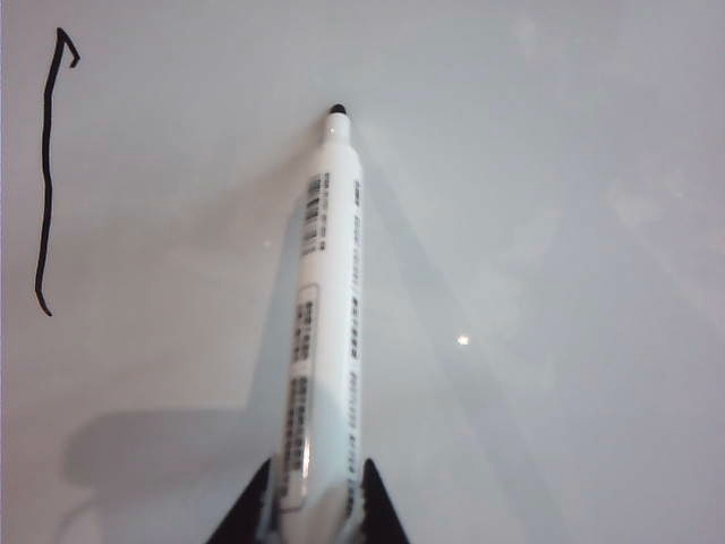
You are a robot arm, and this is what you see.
### Which sits further from the lens, the spot at pixel column 120, row 464 or the marker pen at column 322, row 341?
the spot at pixel column 120, row 464

### So how far away from us is the spot at pixel column 270, row 287 in this picture?
around 18.3cm

### Can you tell how far the spot at pixel column 509, row 413 is from the camera?
around 18.1cm

### From where the camera is, is the spot at pixel column 283, row 521 the more distant one compared to the spot at pixel column 172, row 227? (Y/N)
N

### For this image, determine the depth of the spot at pixel column 267, row 345.
around 19.2cm

